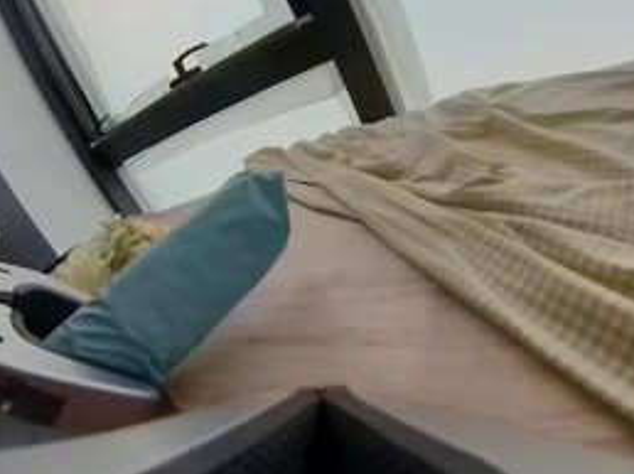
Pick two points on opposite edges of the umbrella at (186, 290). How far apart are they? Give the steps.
True size: about 6.1 cm
Endpoints: (149, 246), (218, 327)
Size in pixels = sqrt((218 - 149)^2 + (327 - 246)^2) = 106 px
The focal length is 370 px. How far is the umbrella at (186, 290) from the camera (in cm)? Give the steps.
Depth = focal length * true size / size in pixels = 370 * 6.1 / 106 = 21.3 cm
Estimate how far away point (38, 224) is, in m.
0.91
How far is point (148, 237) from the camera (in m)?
0.33
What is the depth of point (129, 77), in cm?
100.6
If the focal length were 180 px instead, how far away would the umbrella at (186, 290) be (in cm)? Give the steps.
Depth = focal length * true size / size in pixels = 180 * 6.1 / 106 = 10.4 cm
